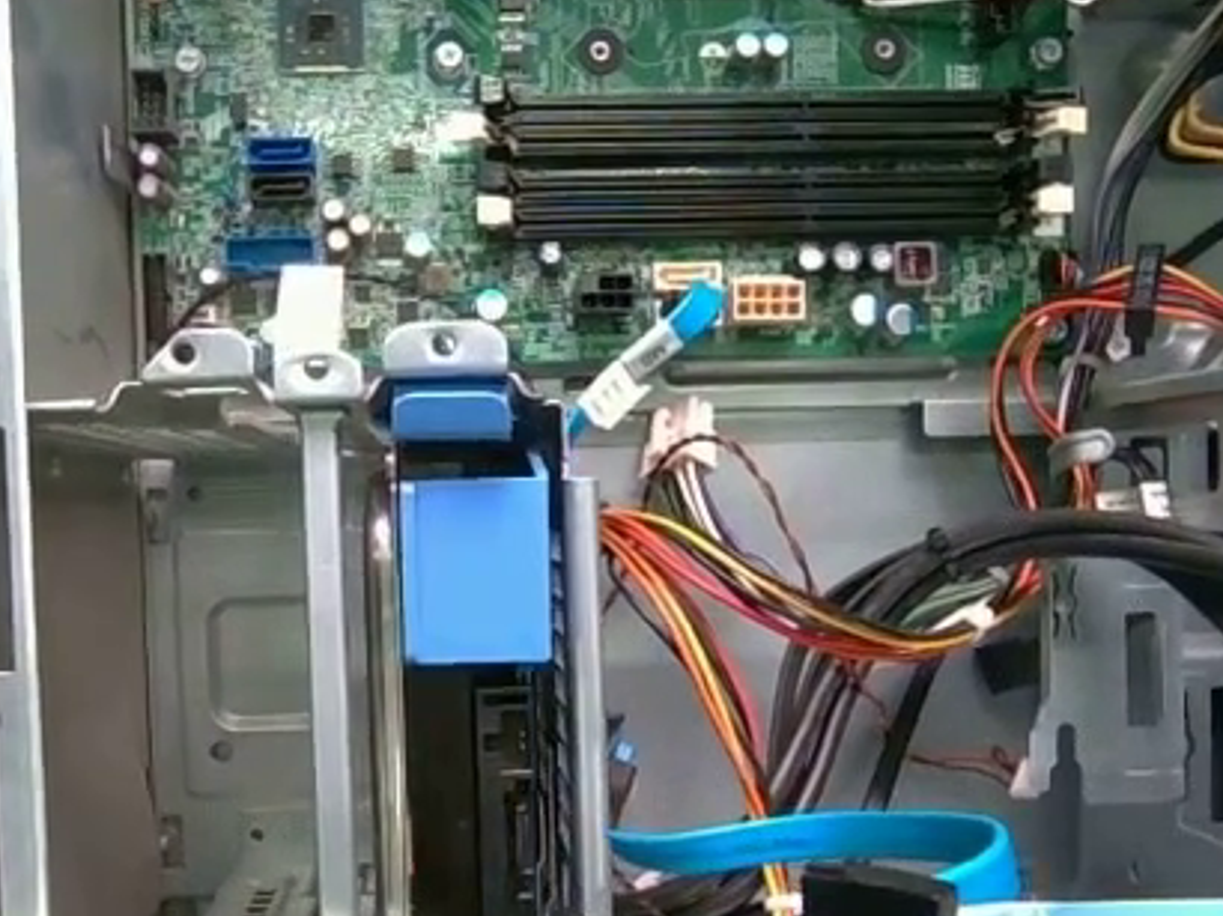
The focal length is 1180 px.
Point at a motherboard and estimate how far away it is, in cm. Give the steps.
Location: (538, 67)
Edge pixels: (132, 92), (1060, 92)
Size in pixels = 1060 - 132 = 928 px
True size ≈ 23.8 cm
Distance from the camera = focal length × true size / size in pixels = 1180 × 23.8 / 928 = 30.3 cm
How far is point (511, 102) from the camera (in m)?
0.298
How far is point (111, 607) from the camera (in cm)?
28.4
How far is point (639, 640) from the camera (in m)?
0.327
